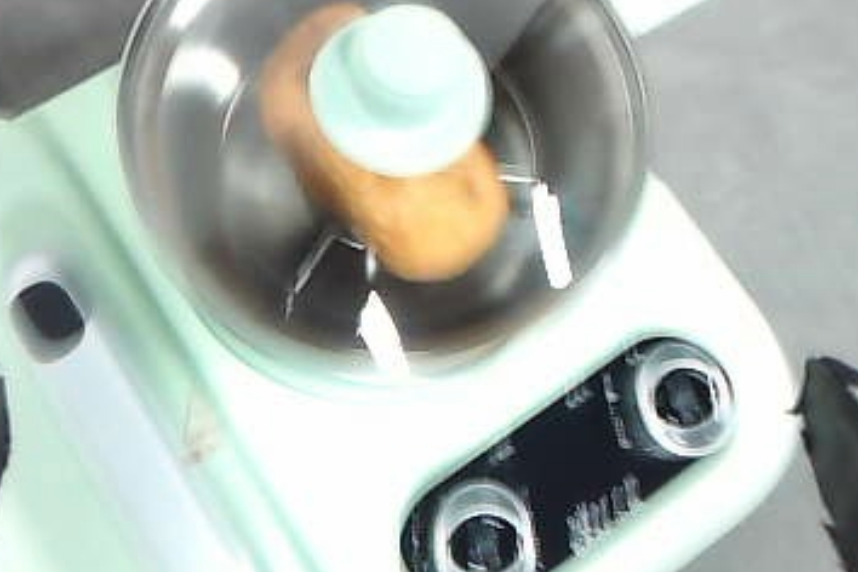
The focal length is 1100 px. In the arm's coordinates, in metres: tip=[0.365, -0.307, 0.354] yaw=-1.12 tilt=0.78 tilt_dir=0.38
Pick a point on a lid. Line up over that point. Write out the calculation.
Lid: pixel (381, 119)
Going straight down, the gripper lands at: (359, 547)
Error right in the picture ~ 0.002 m
Error up in the picture ~ 0.098 m
Picture right, in the arm's axes = (cos(yaw), sin(yaw)) = (cos(-1.12), sin(-1.12)) = (0.436, -0.900)
Picture up, in the arm's axes = (-sin(yaw), cos(yaw)) = (0.900, 0.436)
Move = error right * picture right + error up * picture up = 0.002 * (0.436, -0.900) + 0.098 * (0.900, 0.436) = (0.089, 0.041) m
Target = tip + move = (0.365, -0.307) + (0.089, 0.041) = (0.454, -0.266) m
Distance to move = sqrt(0.089**2 + 0.041**2) = 0.098 m
Already lined up (within 0.02 m)? 0.098 >= 0.02, so no
